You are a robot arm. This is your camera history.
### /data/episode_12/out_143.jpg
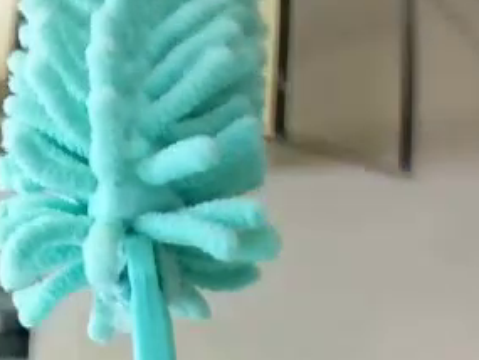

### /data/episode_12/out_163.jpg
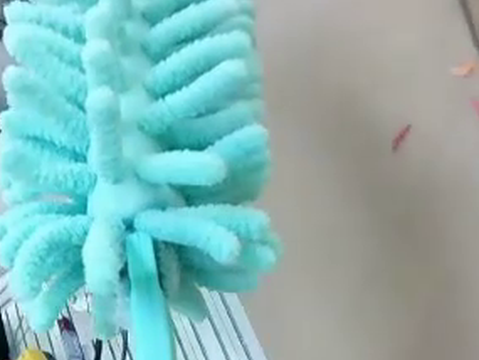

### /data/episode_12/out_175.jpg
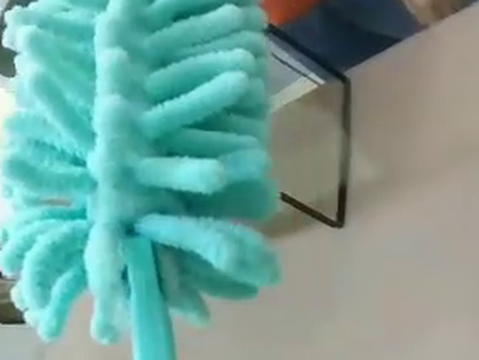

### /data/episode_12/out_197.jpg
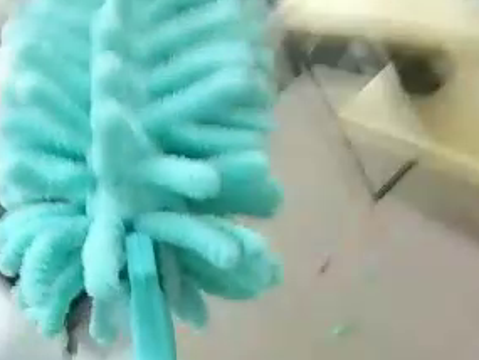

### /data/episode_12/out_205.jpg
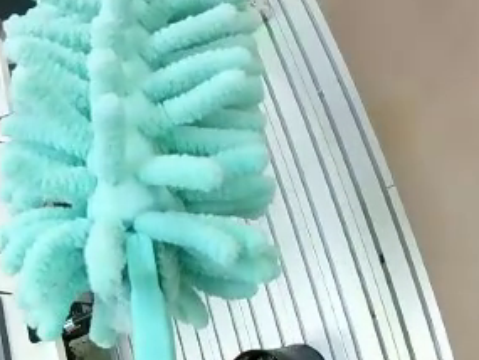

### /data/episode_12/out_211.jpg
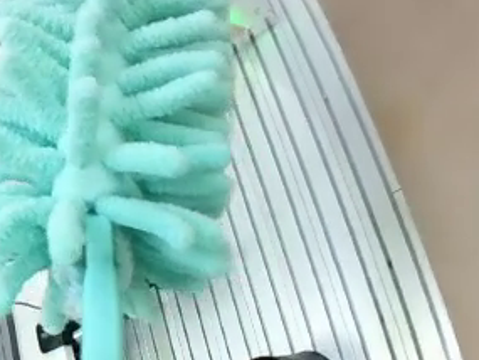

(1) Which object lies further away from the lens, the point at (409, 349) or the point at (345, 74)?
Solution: the point at (345, 74)
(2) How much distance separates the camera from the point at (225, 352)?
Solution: 753 millimetres
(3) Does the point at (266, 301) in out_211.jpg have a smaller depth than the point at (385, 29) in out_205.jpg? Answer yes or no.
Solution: no
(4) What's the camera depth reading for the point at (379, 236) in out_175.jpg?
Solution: 613 millimetres
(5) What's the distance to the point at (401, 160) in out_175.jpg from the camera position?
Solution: 632 millimetres
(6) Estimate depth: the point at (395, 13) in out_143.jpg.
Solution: 546 millimetres
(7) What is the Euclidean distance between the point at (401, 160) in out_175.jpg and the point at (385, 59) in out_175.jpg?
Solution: 148 millimetres
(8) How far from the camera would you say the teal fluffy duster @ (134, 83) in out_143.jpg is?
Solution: 163 millimetres
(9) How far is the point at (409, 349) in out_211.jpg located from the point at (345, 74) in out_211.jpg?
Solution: 327 millimetres
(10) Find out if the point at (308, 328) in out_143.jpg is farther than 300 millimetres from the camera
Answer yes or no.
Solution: yes
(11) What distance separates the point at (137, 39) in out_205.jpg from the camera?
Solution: 195 millimetres
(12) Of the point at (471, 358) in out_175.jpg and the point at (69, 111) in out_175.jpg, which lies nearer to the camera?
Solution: the point at (69, 111) in out_175.jpg
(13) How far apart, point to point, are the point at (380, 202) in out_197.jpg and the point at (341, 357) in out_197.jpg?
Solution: 260 millimetres
